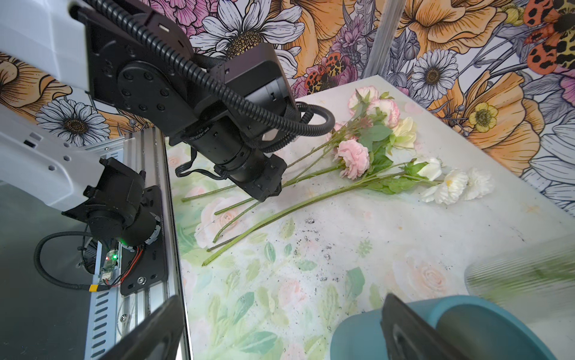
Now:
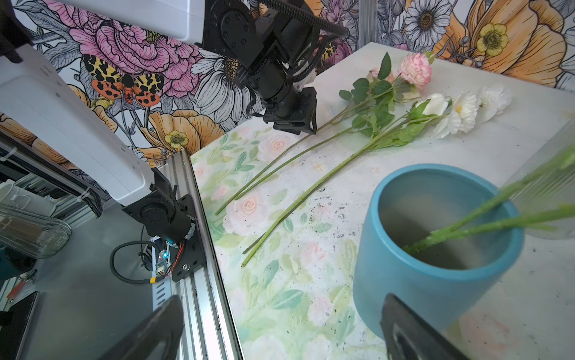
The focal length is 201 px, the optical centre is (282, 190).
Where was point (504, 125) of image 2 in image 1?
[480, 202]
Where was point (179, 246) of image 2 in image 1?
[136, 250]
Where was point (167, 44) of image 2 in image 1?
[166, 1]
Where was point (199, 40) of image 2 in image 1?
moved
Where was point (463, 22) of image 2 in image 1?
[463, 92]
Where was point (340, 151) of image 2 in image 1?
[334, 183]
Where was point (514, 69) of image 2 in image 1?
[493, 150]
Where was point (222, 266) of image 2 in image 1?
[187, 286]
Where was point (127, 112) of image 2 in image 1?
hidden
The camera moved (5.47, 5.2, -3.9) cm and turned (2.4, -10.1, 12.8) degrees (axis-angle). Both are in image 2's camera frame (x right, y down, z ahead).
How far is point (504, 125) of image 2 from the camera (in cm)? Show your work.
Match in image 1: (480, 202)
Lens distortion: small
Without the rotation = (480, 202) rotated by (-2.4, 10.1, -12.8) degrees = (563, 155)
Disparity in x = 563 − 504 = 59 px
Pixels from centre = 563 − 282 = 281 px
Depth = (focal length × move right − pixels from centre × move ahead) / disparity = (201 × 5.47 − 281 × (-3.9)) / 59 = (1099.47 − (-1095.9)) / 59 = 2195.37 / 59 = 37.2 cm
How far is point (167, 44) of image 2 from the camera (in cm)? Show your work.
Match in image 1: (166, 1)
Lens distortion: small, but non-square pixels can throw off triangulation
Depth by eye ≈ 49.5 cm
